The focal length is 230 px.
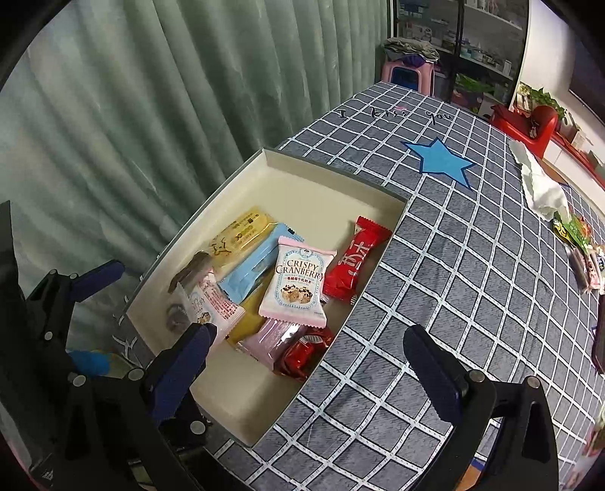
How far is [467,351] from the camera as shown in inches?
6.07

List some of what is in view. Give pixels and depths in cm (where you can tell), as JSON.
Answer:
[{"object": "red packet", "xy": [356, 261], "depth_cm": 20.0}, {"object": "light blue packet", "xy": [253, 268], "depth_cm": 21.0}, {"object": "blue star", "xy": [441, 161], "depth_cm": 26.1}, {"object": "white tissue", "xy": [541, 185]}, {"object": "shallow cream box", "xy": [333, 178], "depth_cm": 25.2}, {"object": "white Crispy Cranberry packet", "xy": [299, 283]}]

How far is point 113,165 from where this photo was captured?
1.166 feet

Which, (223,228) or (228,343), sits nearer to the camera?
(228,343)

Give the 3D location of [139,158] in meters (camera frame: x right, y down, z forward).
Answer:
(-0.386, -0.235, 0.413)

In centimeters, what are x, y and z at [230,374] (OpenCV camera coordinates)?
(-6.2, 9.8, 17.3)

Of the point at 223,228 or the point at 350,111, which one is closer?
the point at 223,228

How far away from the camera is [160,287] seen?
0.722ft

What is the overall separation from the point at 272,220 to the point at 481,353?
24.2cm

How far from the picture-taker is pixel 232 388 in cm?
16.7

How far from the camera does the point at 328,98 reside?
32.38 inches

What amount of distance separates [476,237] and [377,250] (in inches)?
4.72

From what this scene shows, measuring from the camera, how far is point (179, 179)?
52.5cm

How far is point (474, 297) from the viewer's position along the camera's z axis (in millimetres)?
175

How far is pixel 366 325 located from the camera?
181 mm

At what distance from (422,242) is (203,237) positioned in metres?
0.231

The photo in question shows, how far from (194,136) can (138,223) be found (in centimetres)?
26.5

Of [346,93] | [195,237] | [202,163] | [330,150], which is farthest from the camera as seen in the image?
[346,93]
